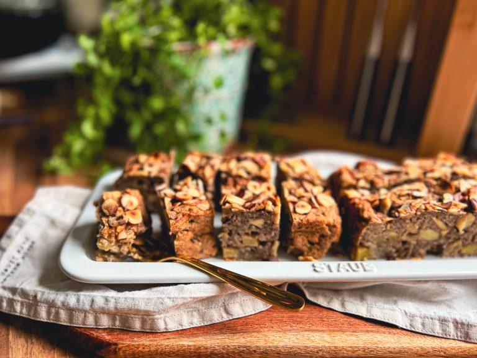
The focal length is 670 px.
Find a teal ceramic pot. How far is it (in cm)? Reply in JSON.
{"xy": [219, 92], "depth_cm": 69.9}
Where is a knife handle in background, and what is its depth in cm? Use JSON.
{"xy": [363, 99], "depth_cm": 74.0}
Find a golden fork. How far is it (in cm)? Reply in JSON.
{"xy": [246, 284], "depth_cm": 48.6}
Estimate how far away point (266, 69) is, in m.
0.771
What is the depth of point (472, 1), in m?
0.626
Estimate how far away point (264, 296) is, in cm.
48.4
